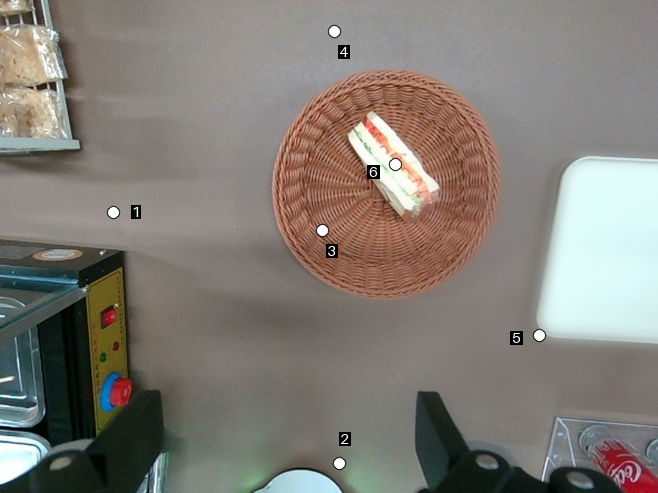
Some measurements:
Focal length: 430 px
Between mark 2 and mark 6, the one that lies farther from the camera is mark 2.
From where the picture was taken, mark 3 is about 622 mm away.
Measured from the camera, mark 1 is 642 mm away.
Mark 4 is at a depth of 574 mm.
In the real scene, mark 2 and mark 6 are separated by 514 mm, point to point.
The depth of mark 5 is 652 mm.
